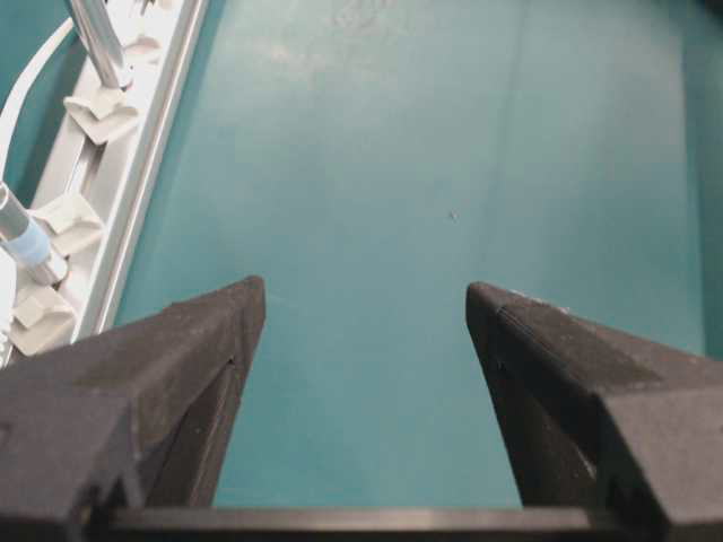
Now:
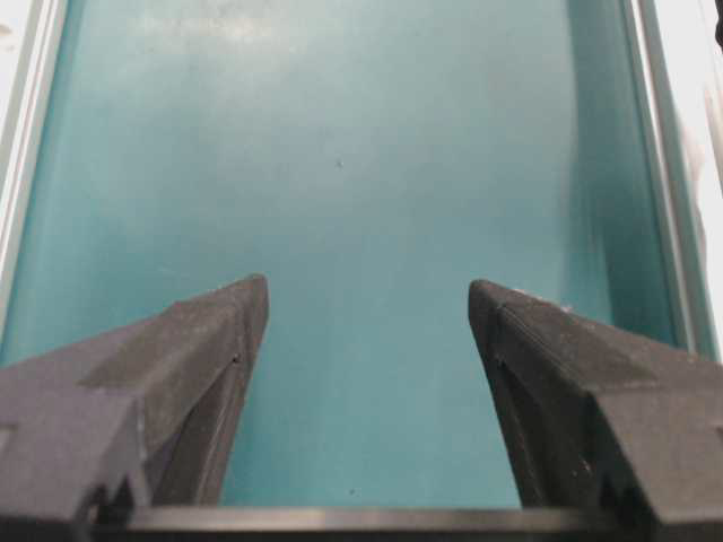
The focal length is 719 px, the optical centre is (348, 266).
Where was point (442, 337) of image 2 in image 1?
hidden
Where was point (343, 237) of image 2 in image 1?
[450, 292]
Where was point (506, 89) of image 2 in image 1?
[623, 168]
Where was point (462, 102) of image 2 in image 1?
[578, 174]
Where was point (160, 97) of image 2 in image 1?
[283, 127]
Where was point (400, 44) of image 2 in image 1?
[522, 108]
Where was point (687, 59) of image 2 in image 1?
out of view
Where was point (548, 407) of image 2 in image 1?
on the gripper
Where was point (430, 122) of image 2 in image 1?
[546, 190]
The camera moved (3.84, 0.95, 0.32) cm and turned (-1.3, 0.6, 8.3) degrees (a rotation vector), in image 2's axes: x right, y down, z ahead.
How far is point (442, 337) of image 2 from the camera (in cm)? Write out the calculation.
Match in image 1: hidden, so can't triangulate
Depth ≈ 25.7 cm
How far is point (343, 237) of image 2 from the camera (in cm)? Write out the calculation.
Match in image 1: (450, 292)
Lens distortion: small
With the camera's turn undone = (450, 292) rotated by (1.3, -0.6, -8.3) degrees = (444, 261)
Parallax in x = 444 - 343 = 101 px
Pixels from centre = 444 - 348 = 96 px
Depth = (focal length · move right - pixels from centre · move ahead) / parallax = (719 · 3.84 - 96 · 0.32) / 101 = (2760.96 - 30.72) / 101 = 2730.24 / 101 = 27.0 cm
